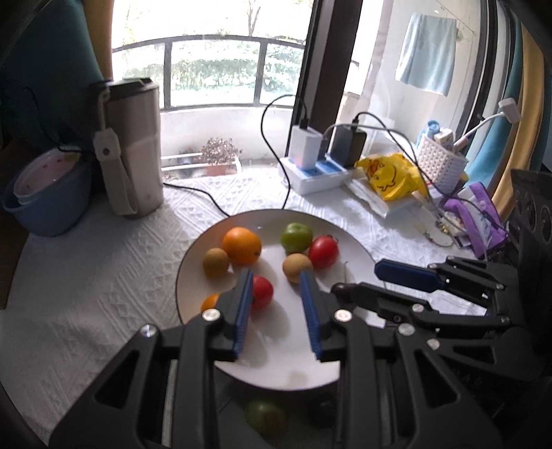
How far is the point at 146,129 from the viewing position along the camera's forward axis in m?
0.171

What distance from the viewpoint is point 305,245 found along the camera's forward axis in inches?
7.88

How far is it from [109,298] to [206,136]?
5.222 feet

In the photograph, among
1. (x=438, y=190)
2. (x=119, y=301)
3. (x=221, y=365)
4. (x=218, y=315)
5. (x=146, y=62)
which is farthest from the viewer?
(x=146, y=62)

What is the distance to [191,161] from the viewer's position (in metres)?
1.436

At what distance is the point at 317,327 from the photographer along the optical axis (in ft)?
0.239

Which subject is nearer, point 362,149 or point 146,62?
point 362,149

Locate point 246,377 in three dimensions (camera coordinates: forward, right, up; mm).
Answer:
(102, -17, -93)

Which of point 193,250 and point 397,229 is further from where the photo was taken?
point 397,229

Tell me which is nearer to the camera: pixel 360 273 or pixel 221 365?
pixel 221 365

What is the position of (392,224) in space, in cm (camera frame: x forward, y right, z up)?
(28.1, 17.5, -0.2)

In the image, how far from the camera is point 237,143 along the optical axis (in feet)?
5.129

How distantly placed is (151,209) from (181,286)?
13.7 centimetres

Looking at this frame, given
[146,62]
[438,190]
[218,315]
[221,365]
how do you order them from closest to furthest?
[218,315], [221,365], [438,190], [146,62]

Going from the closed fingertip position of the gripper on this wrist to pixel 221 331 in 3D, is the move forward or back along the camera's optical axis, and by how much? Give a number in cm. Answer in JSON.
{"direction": "back", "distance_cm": 5.6}

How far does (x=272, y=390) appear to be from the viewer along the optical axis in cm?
9.6

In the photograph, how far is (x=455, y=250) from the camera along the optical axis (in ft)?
0.829

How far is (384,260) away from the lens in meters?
0.148

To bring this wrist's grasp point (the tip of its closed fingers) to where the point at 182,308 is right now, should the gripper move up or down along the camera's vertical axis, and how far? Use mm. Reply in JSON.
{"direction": "down", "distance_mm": 26}

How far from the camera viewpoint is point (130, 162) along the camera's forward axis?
173mm

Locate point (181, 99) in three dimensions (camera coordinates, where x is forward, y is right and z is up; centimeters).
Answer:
(135.9, -73.6, 97.5)

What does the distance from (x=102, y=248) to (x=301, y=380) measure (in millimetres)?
235

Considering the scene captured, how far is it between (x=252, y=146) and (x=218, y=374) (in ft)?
5.494

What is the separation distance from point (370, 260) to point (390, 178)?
0.159 m

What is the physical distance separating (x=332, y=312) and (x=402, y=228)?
0.857ft

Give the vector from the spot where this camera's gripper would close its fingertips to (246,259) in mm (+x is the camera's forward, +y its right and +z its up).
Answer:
(52, -24, 3)

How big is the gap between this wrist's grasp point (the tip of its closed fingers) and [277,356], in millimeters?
65
